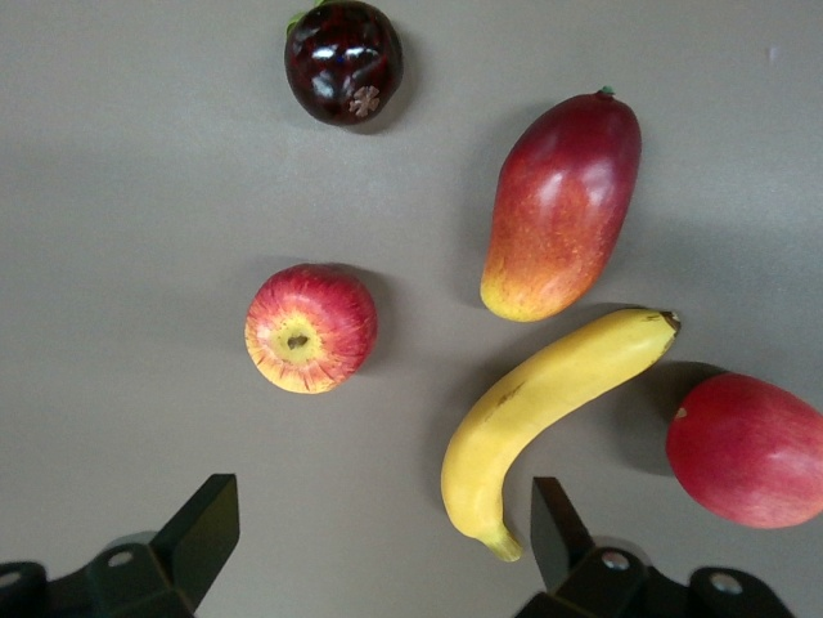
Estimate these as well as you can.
Moving the center of a region of interest from the small red apple at x=313, y=316 over to the banana at x=624, y=341, is the horizontal move to the right or left?
right
With the photo rotated by two full turns, is the small red apple at x=313, y=316 to the left or right of the banana at x=624, y=341?
left
